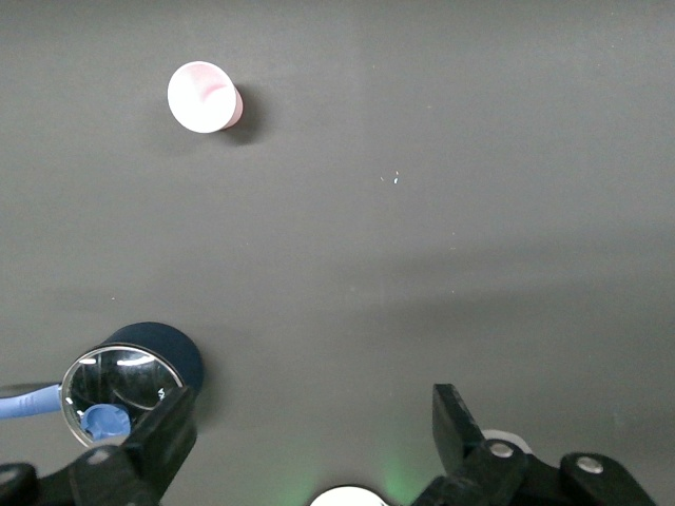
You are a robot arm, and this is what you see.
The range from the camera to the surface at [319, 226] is 58 cm.
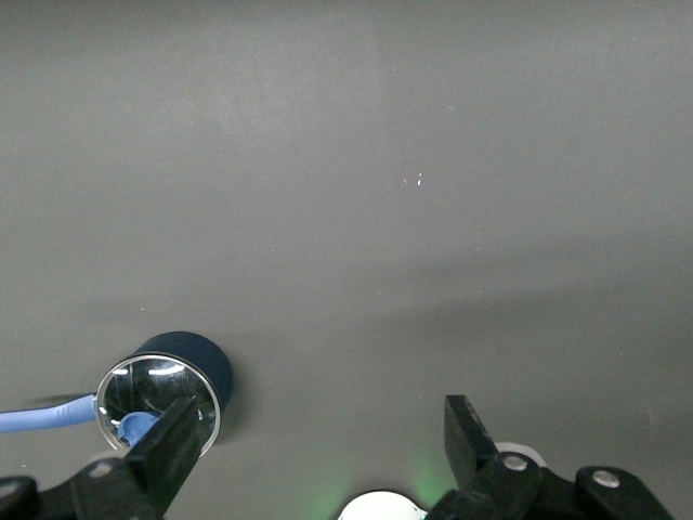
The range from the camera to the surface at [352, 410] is 66 cm.
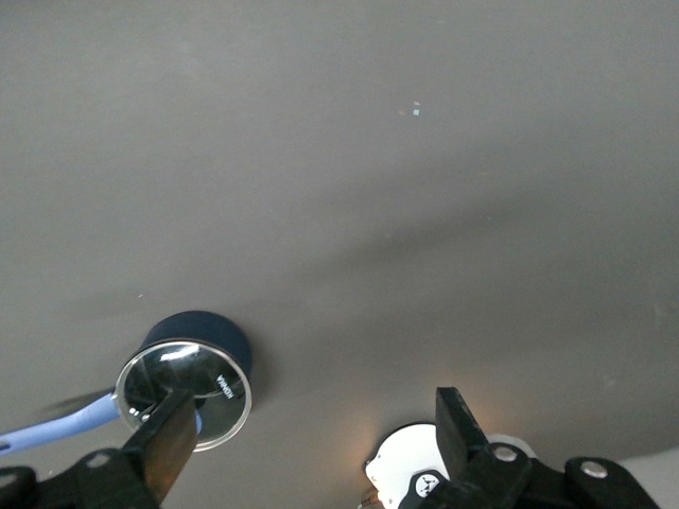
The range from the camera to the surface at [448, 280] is 61 cm.
